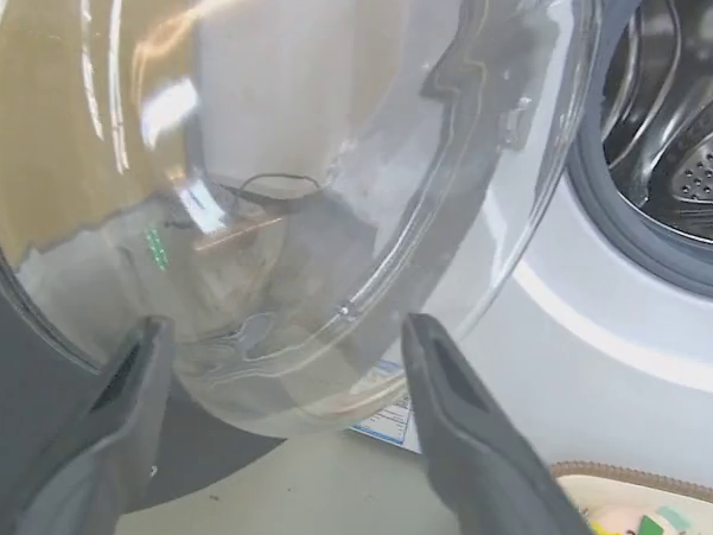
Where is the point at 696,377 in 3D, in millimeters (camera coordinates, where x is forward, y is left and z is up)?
(540, -304, -100)

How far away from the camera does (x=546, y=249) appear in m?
0.541

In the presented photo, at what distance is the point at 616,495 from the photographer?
1.766 ft

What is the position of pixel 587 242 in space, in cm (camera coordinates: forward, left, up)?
(52.7, -20.0, 2.1)

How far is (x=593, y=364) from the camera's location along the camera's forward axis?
56.0 cm

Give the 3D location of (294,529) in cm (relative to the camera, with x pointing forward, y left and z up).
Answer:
(62.5, 7.0, -29.2)

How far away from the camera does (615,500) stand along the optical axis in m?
0.538

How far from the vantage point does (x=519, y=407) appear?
1.997 feet

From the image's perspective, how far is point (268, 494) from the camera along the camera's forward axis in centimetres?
66.3

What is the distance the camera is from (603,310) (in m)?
0.549

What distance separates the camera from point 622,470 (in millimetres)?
542

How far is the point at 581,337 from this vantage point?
0.552 m

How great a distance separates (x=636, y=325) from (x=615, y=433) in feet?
0.389
